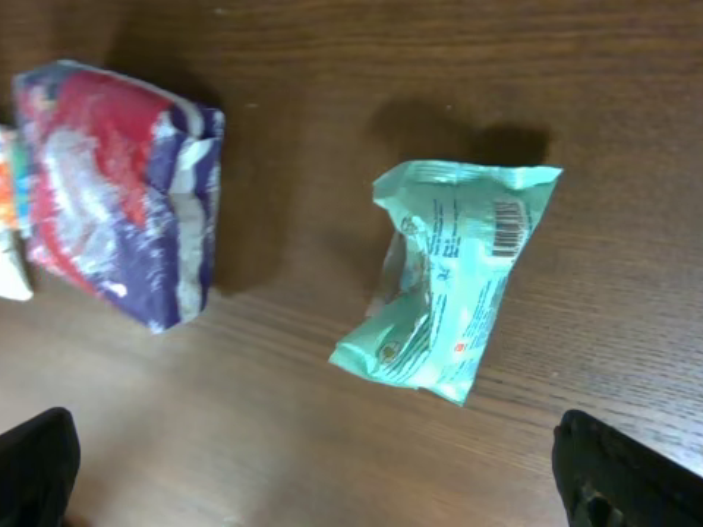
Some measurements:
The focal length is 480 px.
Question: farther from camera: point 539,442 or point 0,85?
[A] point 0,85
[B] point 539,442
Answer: [A] point 0,85

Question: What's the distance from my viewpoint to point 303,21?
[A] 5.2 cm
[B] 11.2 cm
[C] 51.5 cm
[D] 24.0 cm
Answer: [D] 24.0 cm

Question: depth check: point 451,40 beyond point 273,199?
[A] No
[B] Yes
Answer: [A] No

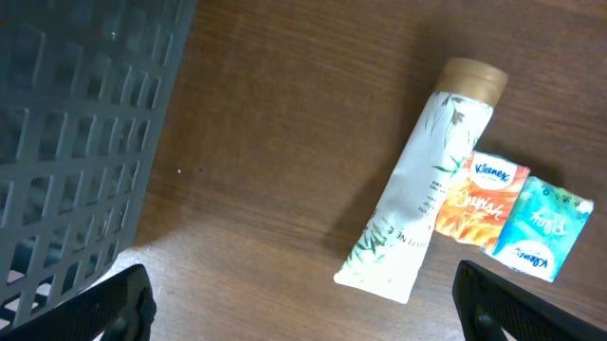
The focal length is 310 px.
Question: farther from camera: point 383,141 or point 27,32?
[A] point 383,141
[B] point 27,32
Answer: [A] point 383,141

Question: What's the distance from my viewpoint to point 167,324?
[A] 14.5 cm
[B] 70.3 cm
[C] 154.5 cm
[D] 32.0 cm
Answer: [D] 32.0 cm

